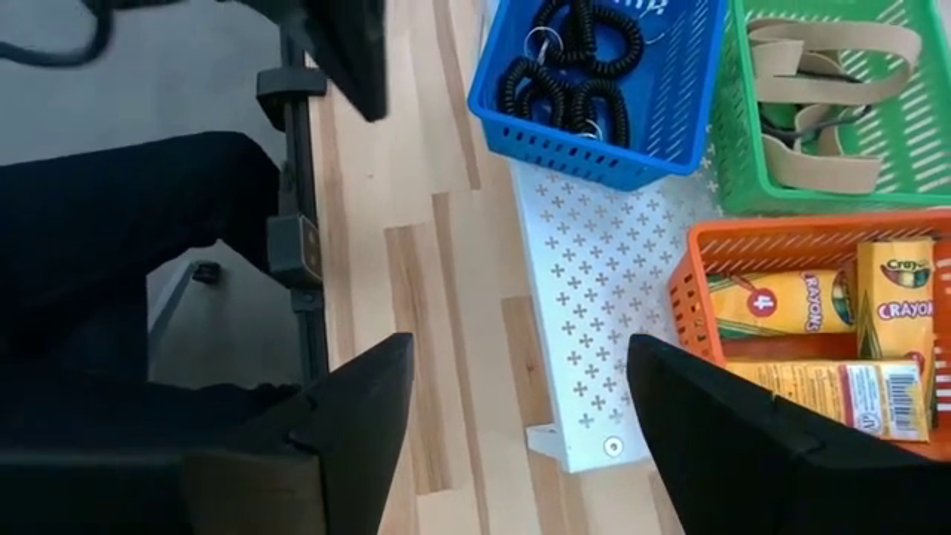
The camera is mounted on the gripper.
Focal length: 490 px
Depth aside, aligning with the green tray at (902, 133) needs a move of 21.9 cm to the right and 3.4 cm up.
Ignoring sideways offset, the white perforated board at (605, 235) is ahead of the fingertips along the tool axis by 16.7 cm.
In this image, the white perforated board at (605, 235) sits on the gripper's right.
The left/right displacement of the orange bin at (783, 244) relative to the tool tip is 13.7 cm to the right.
Projected onto the approach axis, the distance from the fingertips to the green tray at (902, 133) comes to 17.3 cm.
